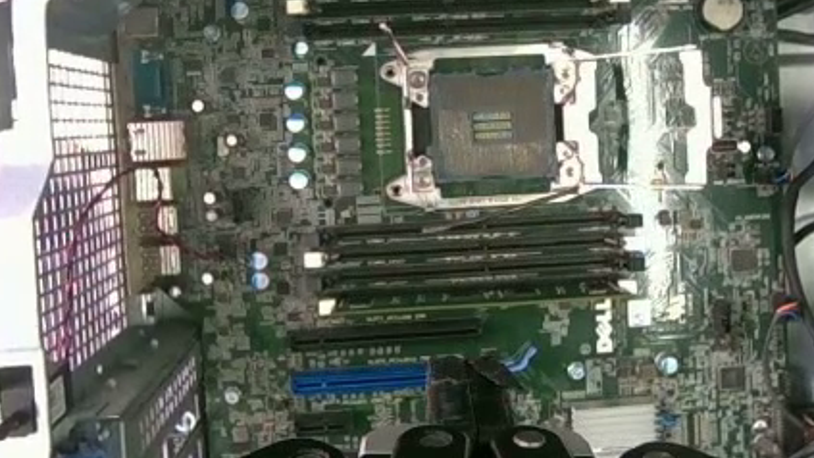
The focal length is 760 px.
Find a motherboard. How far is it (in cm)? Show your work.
Location: (493, 151)
Edges: (134, 203), (777, 199)
Apparent size = sqrt((777 - 134)**2 + (203 - 199)**2) = 643 px
Actual size ~ 30.1 cm
Depth = focal length * actual size / apparent size = 760 * 30.1 / 643 = 35.6 cm
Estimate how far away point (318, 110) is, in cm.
35.4
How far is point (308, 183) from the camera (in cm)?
35.4
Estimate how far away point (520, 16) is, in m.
0.358
